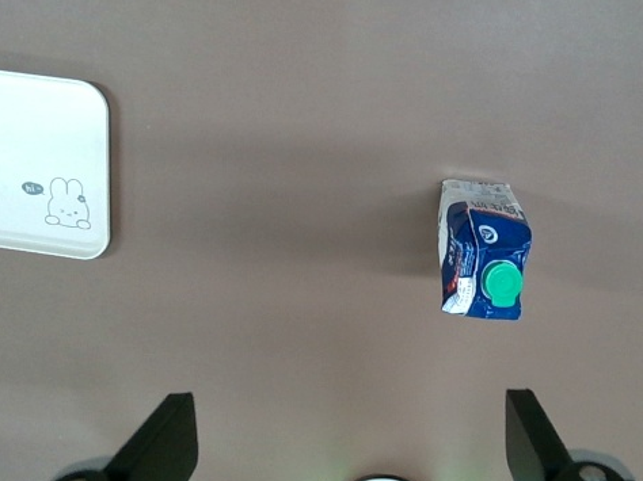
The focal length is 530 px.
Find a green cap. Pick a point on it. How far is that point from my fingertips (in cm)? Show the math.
Where the fingertips would meet: pixel (351, 399), depth ≈ 16.4 cm
Green cap: pixel (501, 277), depth ≈ 41.7 cm
Forward = object depth − fingertip depth = 41.7 − 16.4 = 25.3 cm
Right of the fingertips ≈ 10.2 cm
Down from the fingertips ≈ -0.5 cm
Distance = √(forward² + right² + down²) = √(25.3² + 10.2² + (-0.5)²) = 27.3 cm
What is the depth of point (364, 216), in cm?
62.1
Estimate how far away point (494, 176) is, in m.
0.597
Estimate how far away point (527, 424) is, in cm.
12.7
